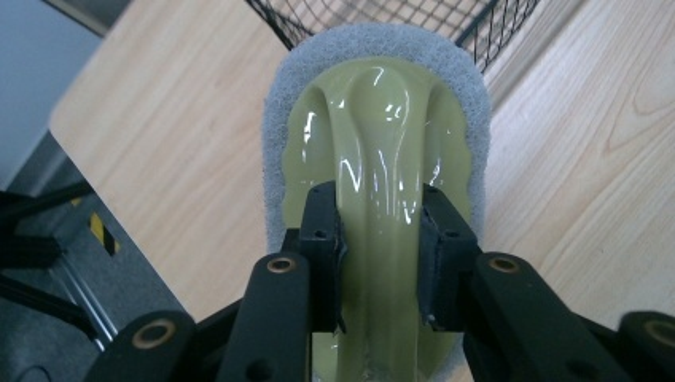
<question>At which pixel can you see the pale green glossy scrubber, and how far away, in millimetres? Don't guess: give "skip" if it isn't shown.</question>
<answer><374, 102>, 88 millimeters</answer>
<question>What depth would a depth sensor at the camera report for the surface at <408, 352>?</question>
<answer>Around 86 millimeters</answer>
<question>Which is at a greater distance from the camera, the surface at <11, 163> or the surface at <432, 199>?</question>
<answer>The surface at <11, 163></answer>
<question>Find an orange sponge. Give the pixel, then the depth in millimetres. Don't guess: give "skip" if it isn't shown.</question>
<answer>skip</answer>
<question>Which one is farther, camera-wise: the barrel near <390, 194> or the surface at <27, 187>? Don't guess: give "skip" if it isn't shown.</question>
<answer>skip</answer>
